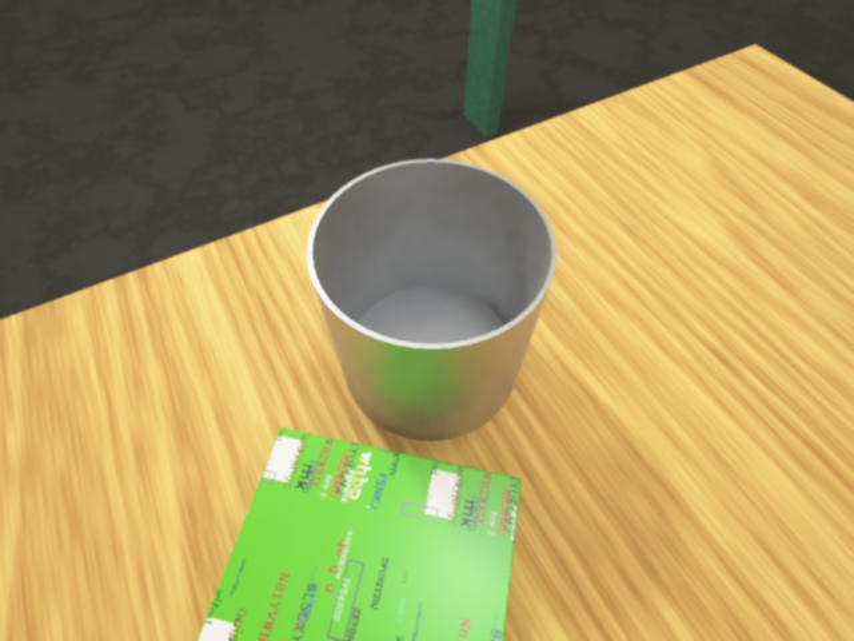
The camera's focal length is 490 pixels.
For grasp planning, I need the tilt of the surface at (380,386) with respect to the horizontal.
about 90°

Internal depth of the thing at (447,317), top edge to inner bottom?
about 10.8 centimetres

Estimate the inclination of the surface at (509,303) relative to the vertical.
about 0°

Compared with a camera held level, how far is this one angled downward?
about 57°

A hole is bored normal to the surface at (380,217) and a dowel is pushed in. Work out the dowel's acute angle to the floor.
about 0°

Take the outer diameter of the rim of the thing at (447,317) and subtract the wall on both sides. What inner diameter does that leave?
about 11.0 centimetres

